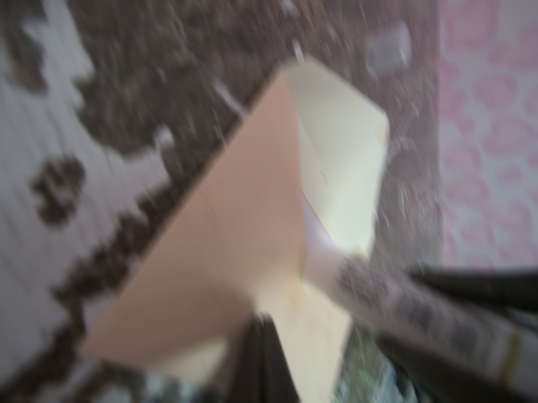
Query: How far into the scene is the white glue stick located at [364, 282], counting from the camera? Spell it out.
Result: ten centimetres
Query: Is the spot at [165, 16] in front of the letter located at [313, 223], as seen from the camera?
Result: yes
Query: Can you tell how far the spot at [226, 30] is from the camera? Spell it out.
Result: eight centimetres
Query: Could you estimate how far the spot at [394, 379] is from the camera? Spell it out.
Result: twenty-nine centimetres
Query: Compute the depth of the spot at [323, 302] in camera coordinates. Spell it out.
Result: fourteen centimetres
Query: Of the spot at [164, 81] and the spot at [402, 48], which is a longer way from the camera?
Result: the spot at [402, 48]
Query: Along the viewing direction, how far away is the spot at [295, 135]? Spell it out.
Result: eleven centimetres
